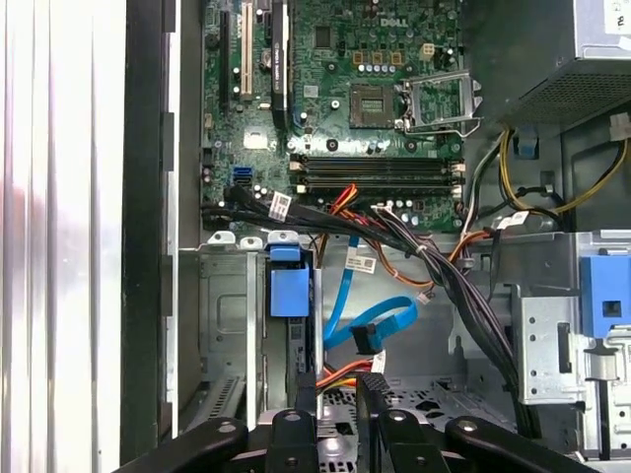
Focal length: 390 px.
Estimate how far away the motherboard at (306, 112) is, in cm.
35.2
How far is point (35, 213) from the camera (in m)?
0.36
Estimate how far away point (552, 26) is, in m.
0.25
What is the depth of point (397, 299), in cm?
25.0
